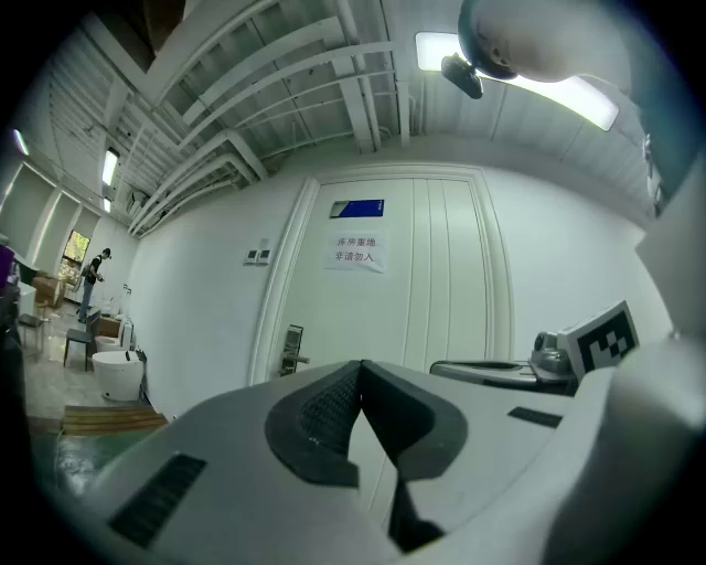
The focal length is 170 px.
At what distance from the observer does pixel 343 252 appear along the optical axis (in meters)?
0.768

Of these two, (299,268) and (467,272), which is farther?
(299,268)

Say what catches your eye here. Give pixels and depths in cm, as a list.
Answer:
- paper notice [356,255]: 74.6 cm
- blue sign [356,208]: 83.9 cm

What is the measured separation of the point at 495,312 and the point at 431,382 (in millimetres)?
679

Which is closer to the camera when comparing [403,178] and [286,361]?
[286,361]

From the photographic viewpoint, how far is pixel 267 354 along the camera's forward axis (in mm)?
678

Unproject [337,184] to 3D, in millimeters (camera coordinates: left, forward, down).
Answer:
(117, 943, -587)

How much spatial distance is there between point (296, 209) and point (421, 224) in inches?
28.03

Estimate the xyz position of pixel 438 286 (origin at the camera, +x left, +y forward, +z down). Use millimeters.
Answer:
(-326, 617, 26)

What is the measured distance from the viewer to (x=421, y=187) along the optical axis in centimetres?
79.4

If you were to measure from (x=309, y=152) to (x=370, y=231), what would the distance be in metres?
1.056

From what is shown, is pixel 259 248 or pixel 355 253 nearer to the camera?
pixel 355 253

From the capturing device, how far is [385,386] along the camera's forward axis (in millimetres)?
75

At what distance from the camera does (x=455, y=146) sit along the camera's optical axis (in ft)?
2.862

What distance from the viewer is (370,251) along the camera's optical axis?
2.421 ft

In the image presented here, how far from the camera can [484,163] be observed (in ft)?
2.539

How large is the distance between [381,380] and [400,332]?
561mm

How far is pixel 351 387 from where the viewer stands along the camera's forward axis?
0.280ft
